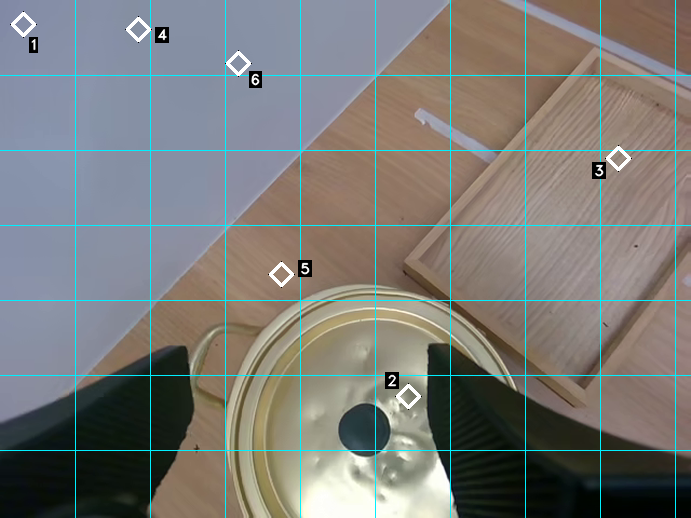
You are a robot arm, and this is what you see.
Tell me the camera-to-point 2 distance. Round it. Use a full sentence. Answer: From the lens, point 2 is about 25 centimetres away.
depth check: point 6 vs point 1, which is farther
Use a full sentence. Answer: When point 6 and point 1 are compared by camera distance, the farther is point 6.
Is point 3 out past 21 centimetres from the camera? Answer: Yes.
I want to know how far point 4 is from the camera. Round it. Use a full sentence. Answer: Point 4 sits 21 centimetres from the camera.
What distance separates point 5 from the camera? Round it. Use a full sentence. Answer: From the viewpoint of this photo, point 5 is 36 centimetres away.
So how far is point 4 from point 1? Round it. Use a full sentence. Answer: The distance of point 4 from point 1 is about 5 centimetres.
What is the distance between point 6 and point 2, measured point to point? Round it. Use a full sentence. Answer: The distance of point 6 from point 2 is about 24 centimetres.
